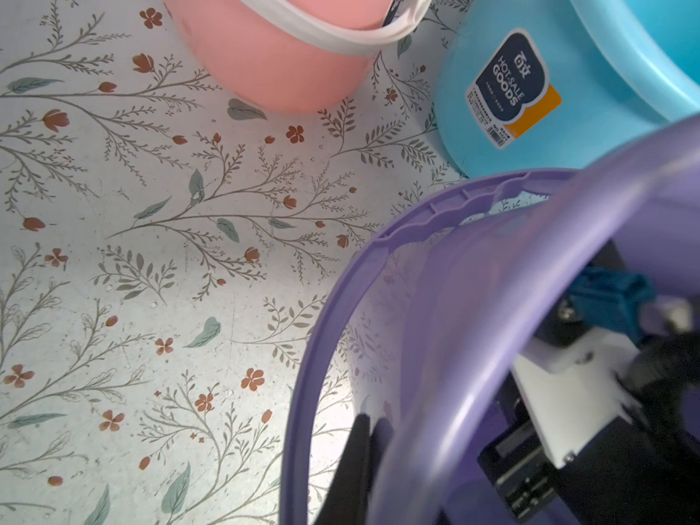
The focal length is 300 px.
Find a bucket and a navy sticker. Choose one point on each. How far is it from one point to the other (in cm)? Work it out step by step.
Bucket: at (625, 66), depth ≈ 13.9 cm
Navy sticker: at (511, 81), depth ≈ 19.6 cm
Difference in the image plane ≈ 3.9 cm
Depth difference = 19.6 - 13.9 = 5.7 cm
Distance = √(difference in the image plane² + depth difference²) = √(3.9² + 5.7²) = 6.9 cm
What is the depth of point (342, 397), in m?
0.250
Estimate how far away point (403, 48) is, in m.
0.311
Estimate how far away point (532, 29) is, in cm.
16.8
